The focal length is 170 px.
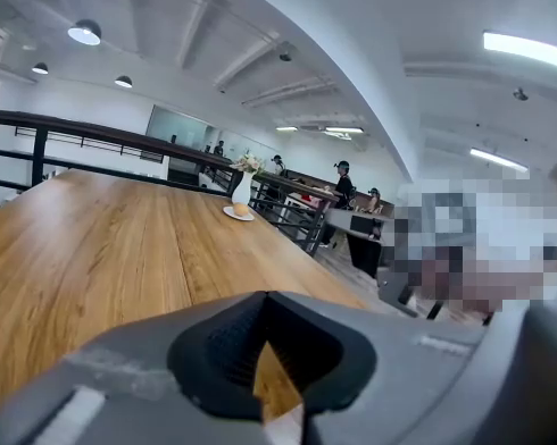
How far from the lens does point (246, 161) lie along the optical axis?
850 millimetres

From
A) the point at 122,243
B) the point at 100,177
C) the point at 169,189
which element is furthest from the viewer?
the point at 169,189

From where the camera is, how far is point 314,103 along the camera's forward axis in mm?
3970

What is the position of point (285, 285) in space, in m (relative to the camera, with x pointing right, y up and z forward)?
(0.021, -0.164, 0.439)

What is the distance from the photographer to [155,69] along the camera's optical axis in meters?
3.058

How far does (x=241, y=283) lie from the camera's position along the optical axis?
0.381 metres

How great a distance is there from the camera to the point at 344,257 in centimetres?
334.2

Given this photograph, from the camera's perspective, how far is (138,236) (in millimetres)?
354

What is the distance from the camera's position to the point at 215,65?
11.197 feet

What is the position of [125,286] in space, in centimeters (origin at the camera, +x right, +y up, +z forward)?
(-25.8, -12.0, 22.5)

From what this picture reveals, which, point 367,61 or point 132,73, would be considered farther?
point 132,73

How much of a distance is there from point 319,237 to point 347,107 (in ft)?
11.657

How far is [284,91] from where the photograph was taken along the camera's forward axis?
147.89 inches

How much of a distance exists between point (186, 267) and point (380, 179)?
526.0 centimetres

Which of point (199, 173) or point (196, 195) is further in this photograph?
point (199, 173)

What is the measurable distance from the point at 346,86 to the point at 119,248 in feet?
6.905

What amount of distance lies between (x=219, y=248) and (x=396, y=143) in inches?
120.60

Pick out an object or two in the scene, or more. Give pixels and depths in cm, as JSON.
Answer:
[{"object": "plate", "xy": [230, 210], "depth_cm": 79.3}]
